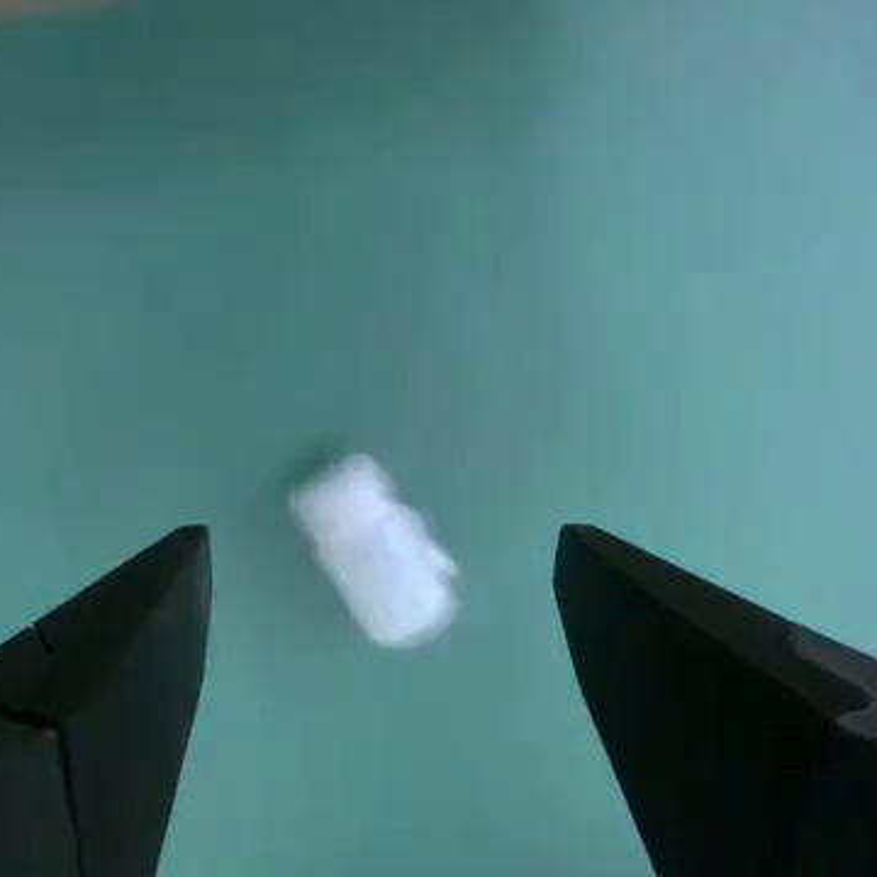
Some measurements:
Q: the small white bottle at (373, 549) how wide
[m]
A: 0.039 m
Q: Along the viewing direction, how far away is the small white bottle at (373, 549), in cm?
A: 29.5 cm
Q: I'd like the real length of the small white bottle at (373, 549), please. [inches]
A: 3.1 in
